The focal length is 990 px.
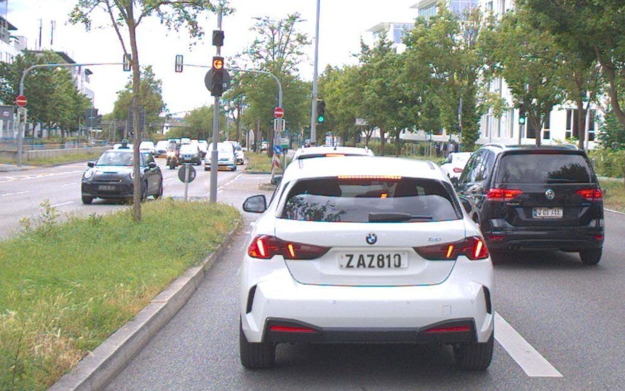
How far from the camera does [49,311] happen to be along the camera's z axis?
7377mm

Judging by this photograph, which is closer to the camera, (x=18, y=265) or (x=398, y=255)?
(x=398, y=255)

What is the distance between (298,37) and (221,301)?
2684 inches

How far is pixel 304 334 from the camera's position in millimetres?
6472

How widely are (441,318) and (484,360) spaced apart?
467mm

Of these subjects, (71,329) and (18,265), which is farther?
(18,265)

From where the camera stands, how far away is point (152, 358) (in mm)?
7518

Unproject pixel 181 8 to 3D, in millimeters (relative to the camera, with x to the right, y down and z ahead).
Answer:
(-2105, -2872, 15997)

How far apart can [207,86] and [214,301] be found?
12906mm

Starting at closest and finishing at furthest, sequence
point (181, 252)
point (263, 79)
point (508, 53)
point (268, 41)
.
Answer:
point (181, 252) → point (508, 53) → point (263, 79) → point (268, 41)

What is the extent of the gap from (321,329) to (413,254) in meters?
0.77

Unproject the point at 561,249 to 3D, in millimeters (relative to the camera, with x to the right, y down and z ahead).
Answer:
(3211, 660, 12717)

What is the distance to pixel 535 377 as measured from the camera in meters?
6.84

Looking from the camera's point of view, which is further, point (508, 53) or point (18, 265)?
point (508, 53)

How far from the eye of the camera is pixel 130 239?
13.9m

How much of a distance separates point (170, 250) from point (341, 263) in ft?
20.2

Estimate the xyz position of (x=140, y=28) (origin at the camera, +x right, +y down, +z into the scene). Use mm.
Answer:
(-2721, -2532, 15843)

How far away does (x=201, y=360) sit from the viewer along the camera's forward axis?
738 cm

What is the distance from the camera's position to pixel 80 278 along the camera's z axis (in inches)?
397

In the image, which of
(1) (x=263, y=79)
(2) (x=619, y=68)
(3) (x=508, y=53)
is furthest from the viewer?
(1) (x=263, y=79)

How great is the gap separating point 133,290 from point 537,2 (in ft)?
81.7

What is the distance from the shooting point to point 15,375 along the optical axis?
573 cm

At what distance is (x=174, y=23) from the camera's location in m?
16.6
